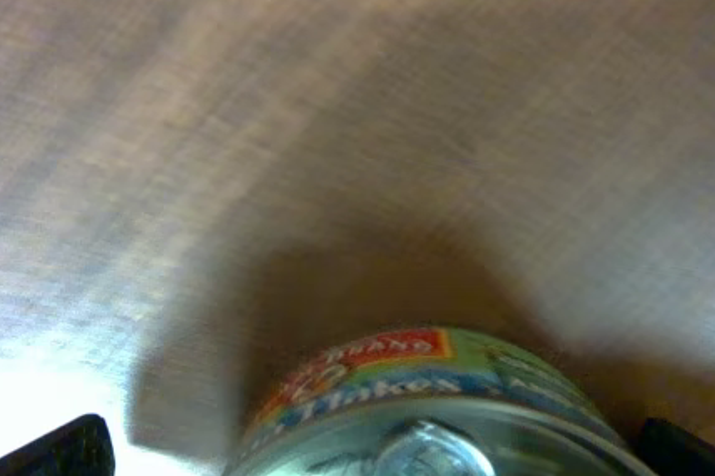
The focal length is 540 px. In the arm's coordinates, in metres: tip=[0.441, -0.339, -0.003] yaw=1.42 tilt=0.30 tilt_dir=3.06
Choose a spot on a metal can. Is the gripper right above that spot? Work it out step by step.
Metal can: at (428, 440)
Going straight down, the gripper lands at: (371, 442)
Gap right in the image ≈ 0.008 m
Gap up in the image ≈ 0.012 m
Image right, in the arm's axes = (cos(yaw), sin(yaw)) = (cos(1.42), sin(1.42)) = (0.150, 0.989)
Image up, in the arm's axes = (-sin(yaw), cos(yaw)) = (-0.989, 0.150)
Move = gap right * image right + gap up * image up = 0.008 * (0.150, 0.989) + 0.012 * (-0.989, 0.150) = (-0.011, 0.010) m
Target = tip + move = (0.441, -0.339) + (-0.011, 0.010) = (0.430, -0.329) m
Length of the move = sqrt((-0.011)^2 + 0.010^2) = 0.015 m
Lined up (within 0.02 m)? 0.015 < 0.02, so yes
